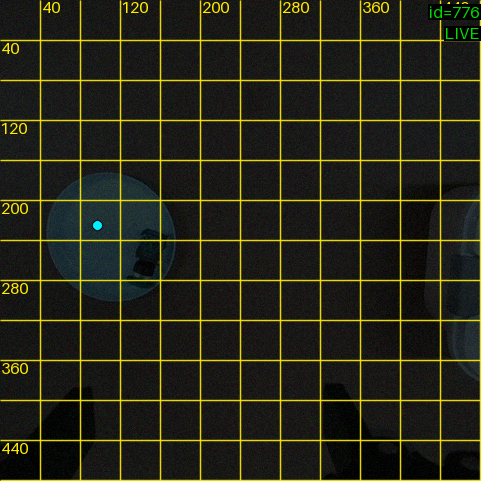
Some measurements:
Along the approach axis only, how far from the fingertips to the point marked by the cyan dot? 15.8 in
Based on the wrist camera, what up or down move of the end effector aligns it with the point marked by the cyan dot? up: 2.1 in
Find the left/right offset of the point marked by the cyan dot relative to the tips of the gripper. left: 7.5 in
